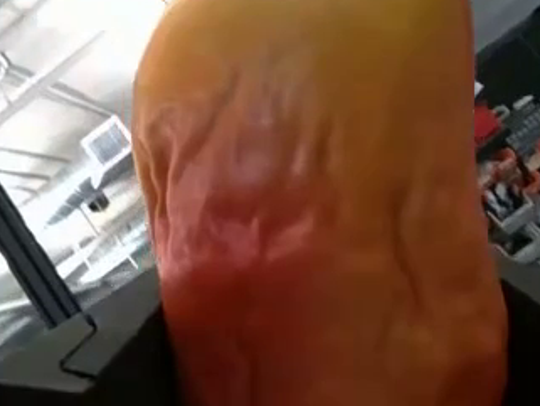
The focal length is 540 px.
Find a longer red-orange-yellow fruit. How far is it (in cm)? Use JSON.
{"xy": [303, 85], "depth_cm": 6.8}
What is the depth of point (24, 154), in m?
4.255
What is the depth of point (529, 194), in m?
2.197
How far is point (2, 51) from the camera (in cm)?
330.7
